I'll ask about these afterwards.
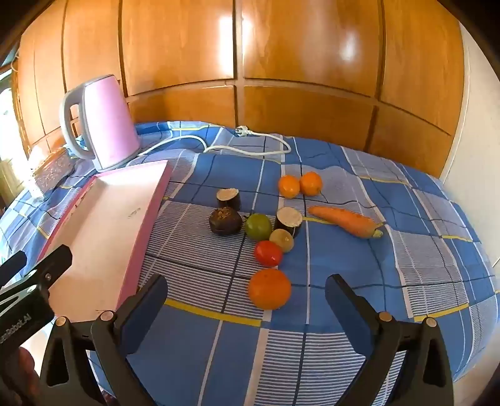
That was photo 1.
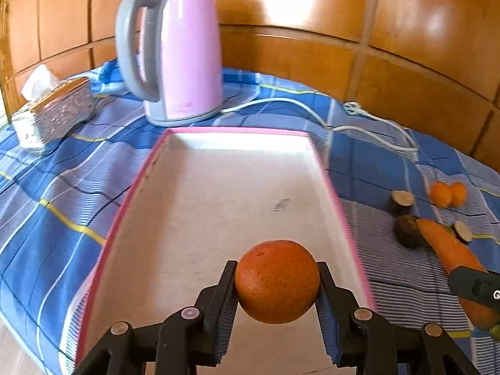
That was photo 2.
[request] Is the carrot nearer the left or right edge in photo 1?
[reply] right
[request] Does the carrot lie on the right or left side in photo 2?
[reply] right
